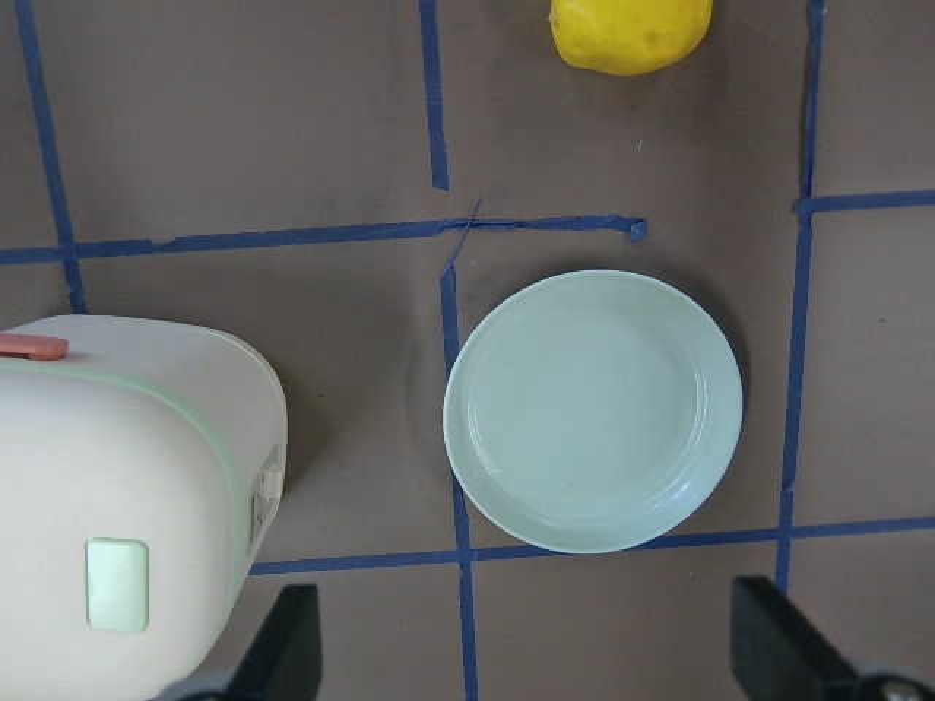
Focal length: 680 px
Suppose the image is rotated 180 degrees. Which of the pale green button at (119,562) or the orange handle at (15,343) would end up nearer the bottom edge? Answer: The orange handle
If you had to nudge the orange handle at (15,343) out of the gripper's reach, which direction, right or left, in the camera frame would you nudge it? Answer: Left
If this photo were flipped top-to-bottom, on which side of centre would the orange handle at (15,343) be: right or left? Answer: Left
